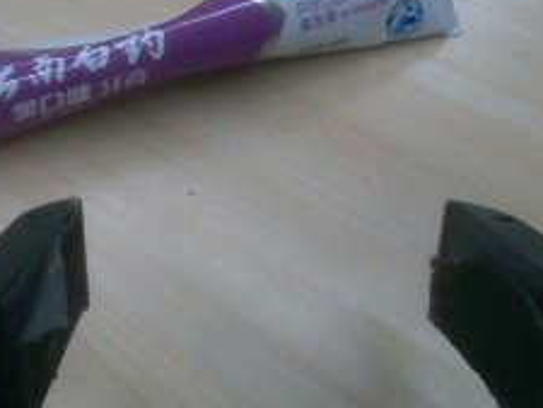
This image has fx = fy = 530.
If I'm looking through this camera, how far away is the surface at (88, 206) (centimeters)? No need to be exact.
The surface at (88, 206) sits about 15 centimeters away.
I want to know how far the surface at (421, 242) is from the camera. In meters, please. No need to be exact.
Somewhere near 0.14 meters.
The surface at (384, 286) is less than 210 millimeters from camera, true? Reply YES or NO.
YES.
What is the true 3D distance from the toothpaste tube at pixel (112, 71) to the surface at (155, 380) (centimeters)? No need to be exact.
Around 8 centimeters, point to point.
